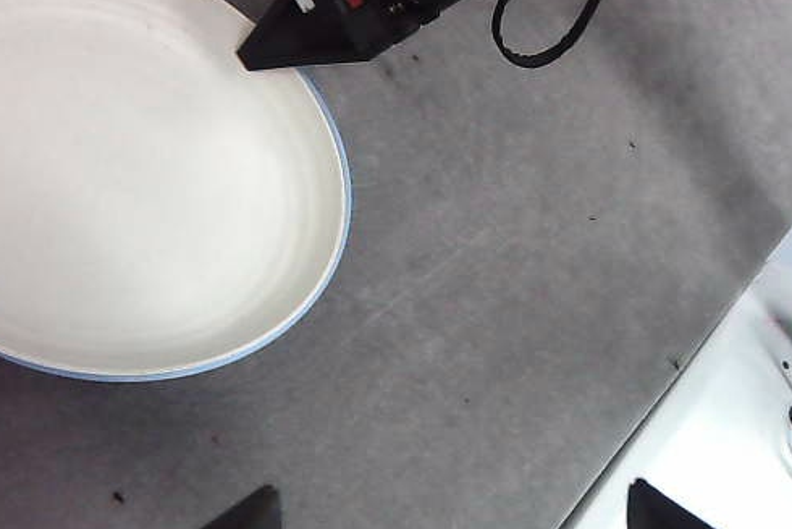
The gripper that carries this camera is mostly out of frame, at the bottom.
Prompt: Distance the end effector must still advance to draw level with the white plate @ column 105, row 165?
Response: 212 mm.

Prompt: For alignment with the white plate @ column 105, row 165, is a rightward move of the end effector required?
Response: No.

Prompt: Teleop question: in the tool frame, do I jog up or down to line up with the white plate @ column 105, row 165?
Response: Up.

